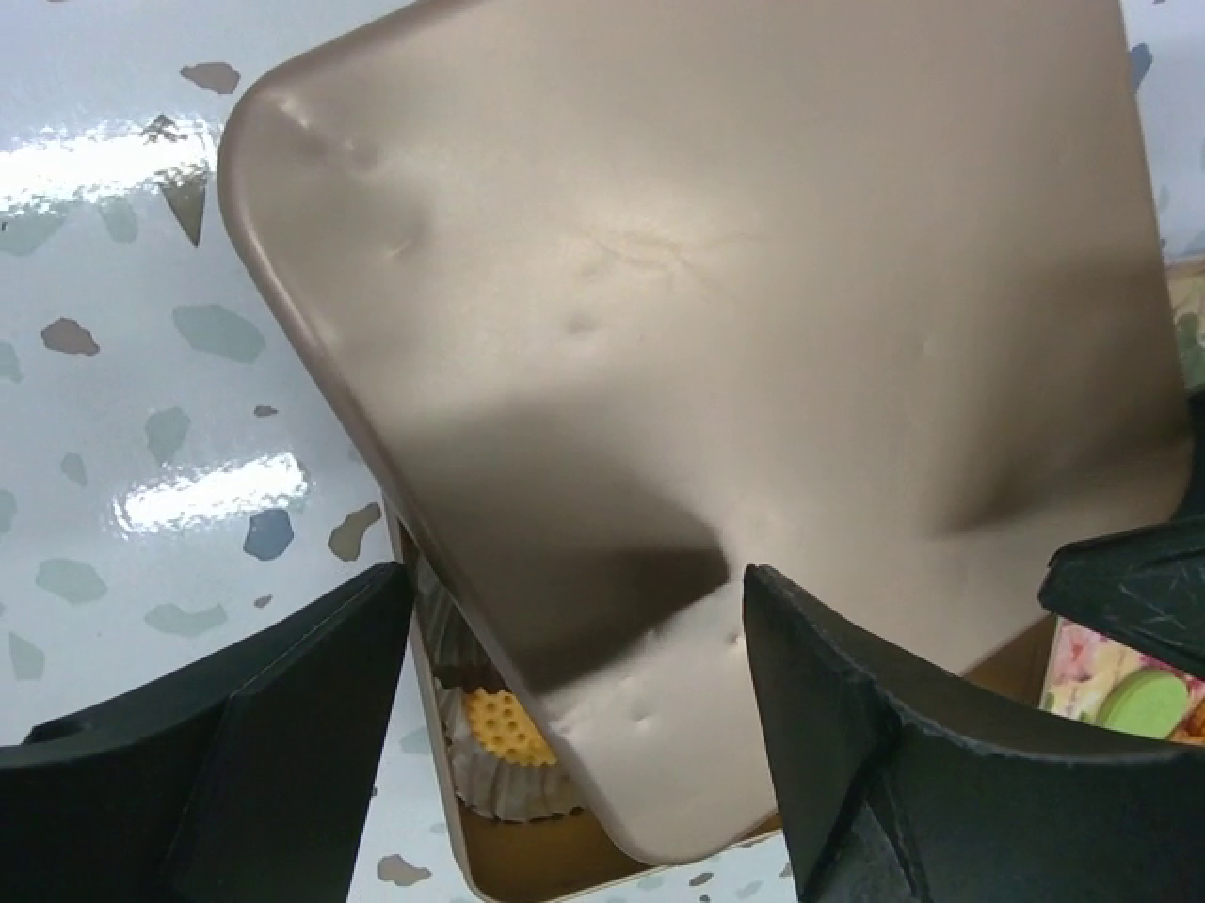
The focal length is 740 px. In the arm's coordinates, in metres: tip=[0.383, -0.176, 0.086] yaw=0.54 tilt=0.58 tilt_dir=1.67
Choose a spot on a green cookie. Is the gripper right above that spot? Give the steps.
Green cookie: pixel (1149, 704)
Where the gripper would land: (574, 578)
Gap right in the image ≈ 0.280 m
Gap up in the image ≈ -0.136 m
Image right, in the arm's axes = (cos(yaw), sin(yaw)) = (cos(0.54), sin(0.54)) = (0.858, 0.514)
Image up, in the arm's axes = (-sin(yaw), cos(yaw)) = (-0.514, 0.858)
Move = gap right × image right + gap up × image up = 0.280 × (0.858, 0.514) + (-0.136) × (-0.514, 0.858) = (0.310, 0.027) m
Goal = tip + move = (0.383, -0.176) + (0.310, 0.027) = (0.693, -0.149) m
Distance to move = √(0.310² + 0.027²) = 0.311 m
Lined up (within 0.02 m)? 0.311 ≥ 0.02, so no
